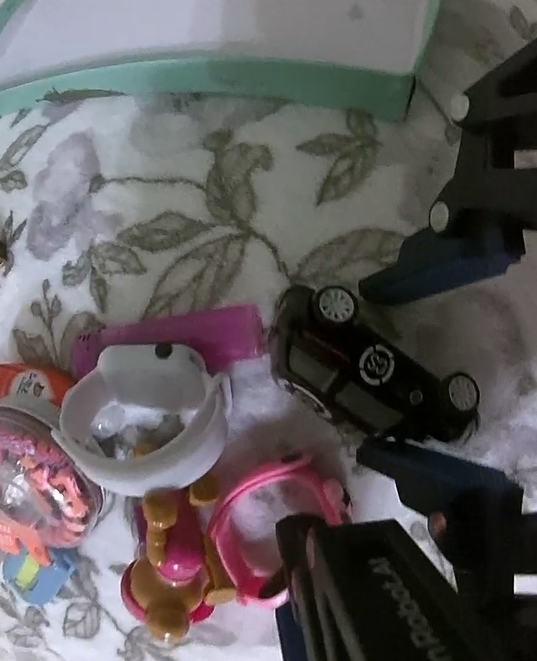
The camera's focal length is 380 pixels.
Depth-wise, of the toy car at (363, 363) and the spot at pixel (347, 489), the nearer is the toy car at (363, 363).
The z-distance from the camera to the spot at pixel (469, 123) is 7 cm.
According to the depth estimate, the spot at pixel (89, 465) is 10 cm from the camera.
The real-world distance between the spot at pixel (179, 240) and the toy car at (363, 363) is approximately 9 cm.
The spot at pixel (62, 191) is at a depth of 16 cm.
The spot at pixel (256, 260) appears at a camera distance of 14 cm.
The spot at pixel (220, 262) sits 14 cm from the camera.
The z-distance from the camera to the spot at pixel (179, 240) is 14 cm.
